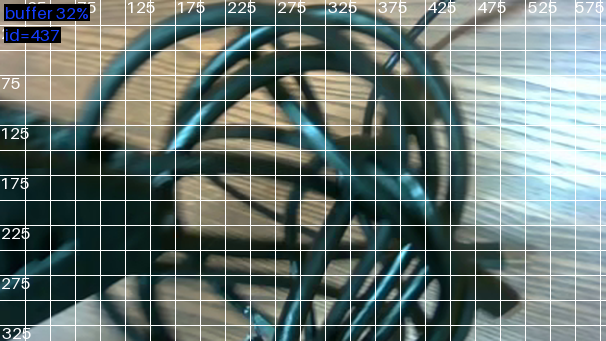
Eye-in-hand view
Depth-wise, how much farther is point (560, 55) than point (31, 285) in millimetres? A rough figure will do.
181 mm
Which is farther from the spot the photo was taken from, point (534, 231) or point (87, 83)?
point (87, 83)
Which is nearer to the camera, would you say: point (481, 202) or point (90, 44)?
point (481, 202)
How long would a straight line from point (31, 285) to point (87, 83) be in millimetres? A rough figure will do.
379 mm
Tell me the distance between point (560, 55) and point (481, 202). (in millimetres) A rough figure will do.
84 mm
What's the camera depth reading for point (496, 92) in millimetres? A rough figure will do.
261 mm
